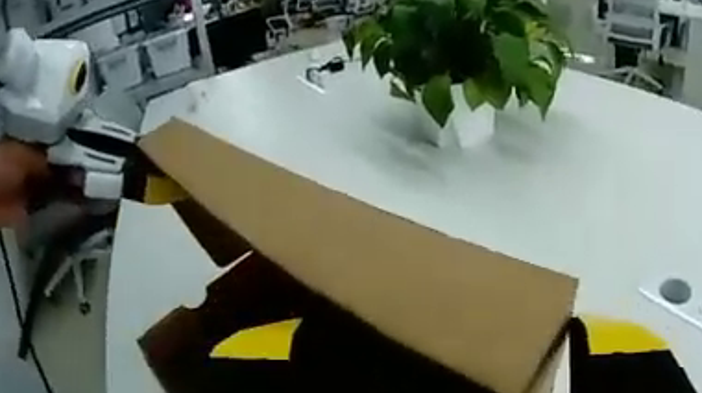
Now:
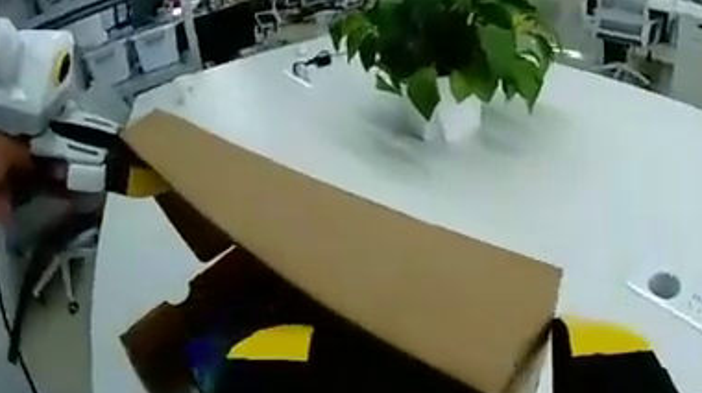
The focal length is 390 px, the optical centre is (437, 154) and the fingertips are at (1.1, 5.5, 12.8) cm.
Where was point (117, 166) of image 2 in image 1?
[134, 175]
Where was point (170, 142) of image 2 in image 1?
[187, 151]
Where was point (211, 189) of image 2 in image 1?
[228, 197]
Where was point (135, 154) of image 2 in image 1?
[153, 162]
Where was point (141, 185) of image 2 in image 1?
[158, 193]
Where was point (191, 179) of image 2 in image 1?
[208, 188]
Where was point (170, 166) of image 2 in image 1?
[187, 175]
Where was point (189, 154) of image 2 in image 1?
[206, 162]
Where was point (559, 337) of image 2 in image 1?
[577, 337]
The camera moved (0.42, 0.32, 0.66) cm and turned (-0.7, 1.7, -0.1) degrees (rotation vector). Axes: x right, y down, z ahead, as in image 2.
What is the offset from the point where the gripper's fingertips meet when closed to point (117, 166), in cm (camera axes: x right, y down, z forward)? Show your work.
Same point in image 1: (134, 175)
Lens distortion: too large to triangulate
Depth by eye ≈ 21.2 cm
Right of the camera ≈ -23.2 cm
Down from the camera ≈ 0.9 cm
From the fingertips = (right, down, depth) - fingertips = (-23.2, 0.9, 21.2) - (1.1, 5.5, 12.8) = (-24.3, -4.6, 8.4) cm
Would the fingertips close on that exact spot? no
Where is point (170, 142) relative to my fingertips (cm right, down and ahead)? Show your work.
Same point in image 1: (187, 151)
Lens distortion: too large to triangulate
Depth by eye ≈ 19.6 cm
Right of the camera ≈ -16.1 cm
Down from the camera ≈ -0.7 cm
From the fingertips = (right, down, depth) - fingertips = (-16.1, -0.7, 19.6) - (1.1, 5.5, 12.8) = (-17.2, -6.2, 6.8) cm
Would the fingertips close on that exact spot? no
